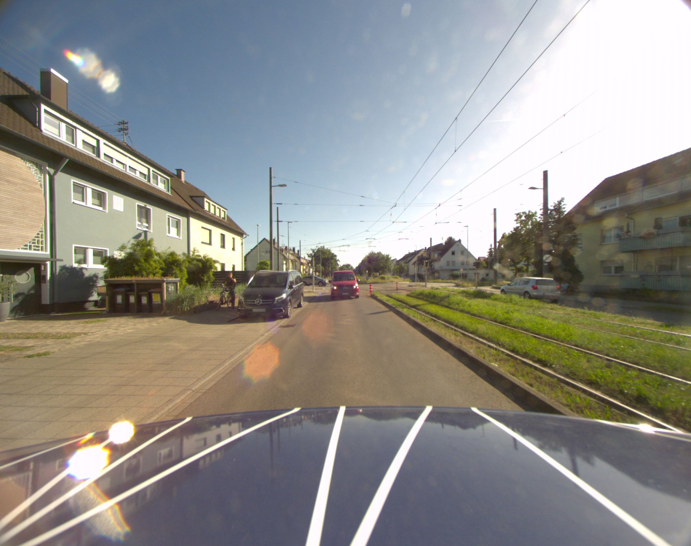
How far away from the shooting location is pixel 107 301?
1040 centimetres

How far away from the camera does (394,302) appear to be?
1417cm

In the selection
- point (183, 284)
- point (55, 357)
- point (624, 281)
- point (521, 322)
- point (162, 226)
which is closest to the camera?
point (55, 357)

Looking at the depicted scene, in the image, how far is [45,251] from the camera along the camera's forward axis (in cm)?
1025

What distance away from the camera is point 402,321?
8.97 metres

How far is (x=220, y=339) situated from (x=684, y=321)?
16.6 meters

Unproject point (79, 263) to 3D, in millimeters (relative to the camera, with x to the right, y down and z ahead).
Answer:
(-12260, -443, 11664)

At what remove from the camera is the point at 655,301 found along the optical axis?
552 inches

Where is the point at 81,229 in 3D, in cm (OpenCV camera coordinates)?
(-1208, -198, 1162)

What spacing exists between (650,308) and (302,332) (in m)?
16.5

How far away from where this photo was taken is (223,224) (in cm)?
2397

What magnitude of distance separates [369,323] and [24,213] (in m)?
13.5

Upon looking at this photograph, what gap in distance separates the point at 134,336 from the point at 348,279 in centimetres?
1315

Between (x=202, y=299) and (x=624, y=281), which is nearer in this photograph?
(x=202, y=299)

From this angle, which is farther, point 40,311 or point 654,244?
point 654,244

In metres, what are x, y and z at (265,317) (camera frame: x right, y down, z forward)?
(-2.90, 1.61, 9.19)

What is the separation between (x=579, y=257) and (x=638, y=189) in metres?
6.92

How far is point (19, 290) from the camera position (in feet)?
31.3

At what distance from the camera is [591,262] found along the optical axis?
2380cm

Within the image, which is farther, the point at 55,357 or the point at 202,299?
the point at 202,299

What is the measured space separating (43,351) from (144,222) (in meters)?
12.3

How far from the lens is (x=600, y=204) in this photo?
23.4m

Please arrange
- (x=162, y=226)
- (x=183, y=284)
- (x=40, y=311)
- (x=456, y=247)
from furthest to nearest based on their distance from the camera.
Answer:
(x=456, y=247), (x=162, y=226), (x=183, y=284), (x=40, y=311)
